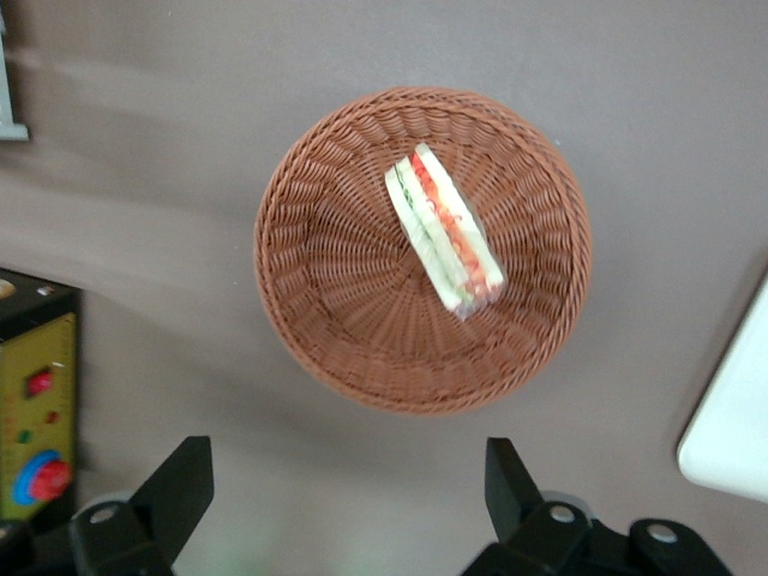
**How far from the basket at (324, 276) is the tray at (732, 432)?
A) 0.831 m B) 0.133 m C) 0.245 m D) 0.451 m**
D

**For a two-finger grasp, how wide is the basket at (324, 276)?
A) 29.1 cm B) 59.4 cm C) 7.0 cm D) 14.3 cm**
A

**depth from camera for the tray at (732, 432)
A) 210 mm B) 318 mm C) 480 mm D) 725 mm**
C

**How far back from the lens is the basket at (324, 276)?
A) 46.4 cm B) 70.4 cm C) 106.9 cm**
A

